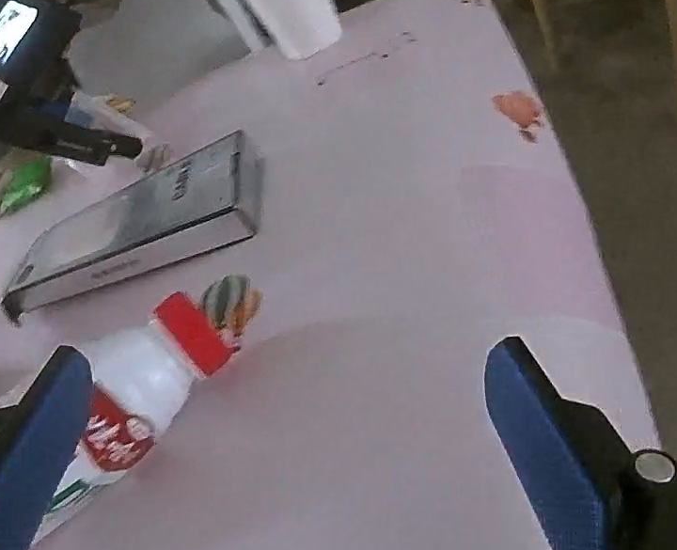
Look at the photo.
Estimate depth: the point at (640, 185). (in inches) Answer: 33.0 in
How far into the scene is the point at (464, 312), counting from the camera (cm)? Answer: 23.1 cm
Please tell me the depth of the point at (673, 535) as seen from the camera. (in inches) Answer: 2.5 in
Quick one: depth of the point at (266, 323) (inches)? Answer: 10.7 in
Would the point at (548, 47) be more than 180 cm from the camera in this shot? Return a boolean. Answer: false
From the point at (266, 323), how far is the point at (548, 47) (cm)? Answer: 109.8 cm
